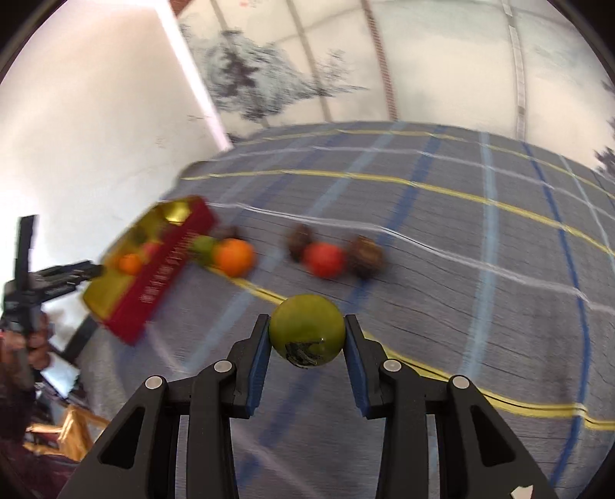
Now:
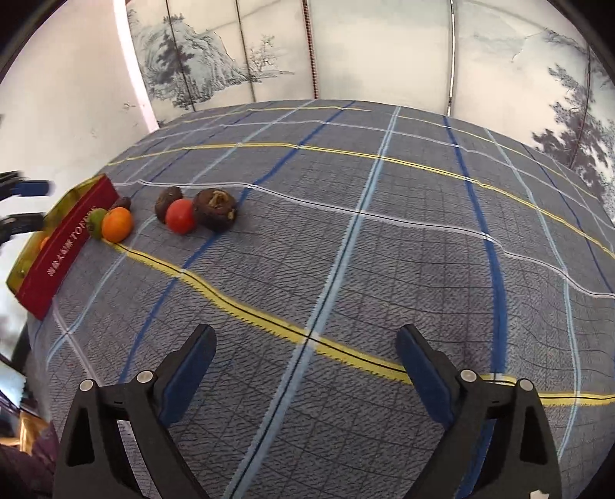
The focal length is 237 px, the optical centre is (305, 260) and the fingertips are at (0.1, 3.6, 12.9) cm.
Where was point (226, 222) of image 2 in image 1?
[373, 271]
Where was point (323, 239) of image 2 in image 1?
[463, 293]
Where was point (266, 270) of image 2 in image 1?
[424, 325]
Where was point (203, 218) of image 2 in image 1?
[352, 266]
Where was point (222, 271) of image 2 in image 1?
[383, 325]
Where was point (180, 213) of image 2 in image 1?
[328, 260]
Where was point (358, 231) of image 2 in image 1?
[489, 286]
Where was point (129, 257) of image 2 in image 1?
[255, 296]
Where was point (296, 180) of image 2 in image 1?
[424, 225]
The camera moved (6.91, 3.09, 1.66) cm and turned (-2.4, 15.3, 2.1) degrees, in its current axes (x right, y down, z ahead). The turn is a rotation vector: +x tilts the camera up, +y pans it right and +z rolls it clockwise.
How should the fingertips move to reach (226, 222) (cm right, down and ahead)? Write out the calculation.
In image 1: (373, 271)
Lens distortion: too large to triangulate
Estimated depth ≈ 17.8 cm
Right of the camera ≈ -6.3 cm
Down from the camera ≈ -3.1 cm
Offset = (right, down, depth) - fingertips = (-6.3, -3.1, 17.8) - (0.1, 3.6, 12.9) = (-6.4, -6.7, 4.9) cm
Between the fingers? no
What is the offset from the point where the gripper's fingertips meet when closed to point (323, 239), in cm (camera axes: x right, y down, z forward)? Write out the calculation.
In image 1: (463, 293)
Lens distortion: too large to triangulate
Estimated depth ≈ 16.9 cm
Right of the camera = (x - centre x) * depth / focal length = (323 - 305) * 16.9 / 237 = 1.3 cm
Down from the camera = (y - centre y) * depth / focal length = (239 - 260) * 16.9 / 237 = -1.5 cm
Offset = (right, down, depth) - fingertips = (1.3, -1.5, 16.9) - (0.1, 3.6, 12.9) = (1.2, -5.1, 4.0) cm
Between the fingers? no
